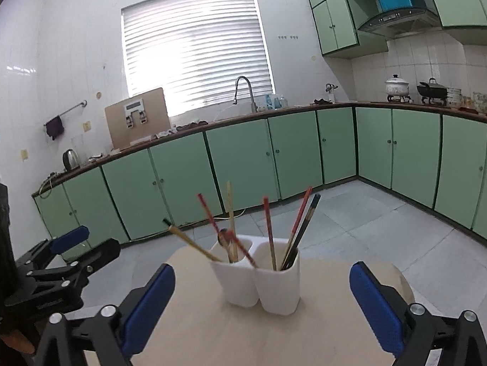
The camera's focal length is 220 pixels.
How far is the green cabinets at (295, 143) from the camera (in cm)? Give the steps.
Physical size ≈ 67.7 cm
Edges: (291, 114), (303, 191)
Size in pixels = √((303 - 291)² + (191 - 114)²) = 78 px
Depth = focal length · physical size / size in pixels = 220 · 67.7 / 78 = 190.9 cm
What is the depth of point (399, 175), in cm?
153.4
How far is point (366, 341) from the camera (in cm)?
26.6
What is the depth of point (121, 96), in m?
1.617
